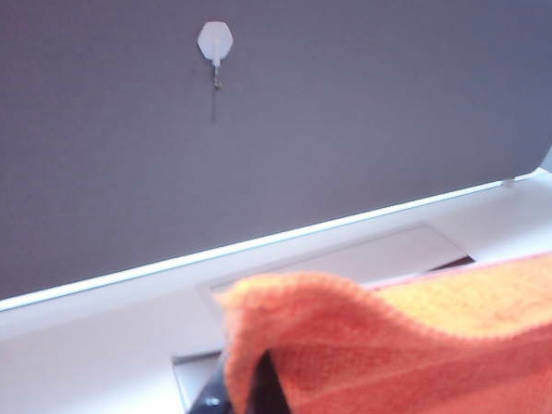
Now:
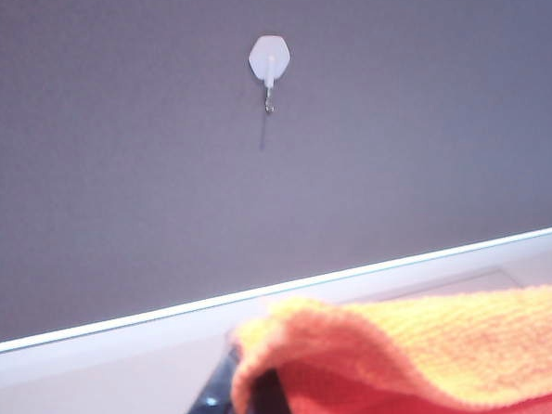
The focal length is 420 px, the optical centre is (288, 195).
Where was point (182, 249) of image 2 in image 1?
[146, 215]
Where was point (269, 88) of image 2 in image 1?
[216, 67]
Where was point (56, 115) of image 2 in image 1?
[28, 94]
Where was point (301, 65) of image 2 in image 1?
[243, 47]
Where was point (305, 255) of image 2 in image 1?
[257, 218]
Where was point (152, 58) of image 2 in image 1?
[112, 41]
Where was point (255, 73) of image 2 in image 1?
[203, 54]
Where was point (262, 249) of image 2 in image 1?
[218, 213]
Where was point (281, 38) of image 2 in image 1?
[224, 23]
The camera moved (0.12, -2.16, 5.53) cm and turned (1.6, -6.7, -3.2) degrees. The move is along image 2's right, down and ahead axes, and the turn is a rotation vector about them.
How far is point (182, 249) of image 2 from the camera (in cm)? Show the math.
Same point in image 1: (146, 215)
Lens distortion: small
With the camera's turn undone = (146, 215) rotated by (-1.6, 6.7, 3.2) degrees = (198, 220)
Disparity in y = 220 - 249 = -29 px
Pixels from centre = 220 - 195 = 25 px
Depth = (focal length * move down - pixels from centre * move ahead) / disparity = (420 * (-2.16) - 25 * 5.53) / (-29) = (-907.2 - 138.25) / (-29) = -1045.45 / (-29) = 36.1 cm
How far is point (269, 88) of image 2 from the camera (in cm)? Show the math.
Same point in image 1: (216, 67)
Lens distortion: small
With the camera's turn undone = (216, 67) rotated by (-1.6, 6.7, 3.2) degrees = (273, 79)
Disparity in y = 79 - 88 = -9 px, too small to triangulate
Estimated depth ≈ 31.0 cm
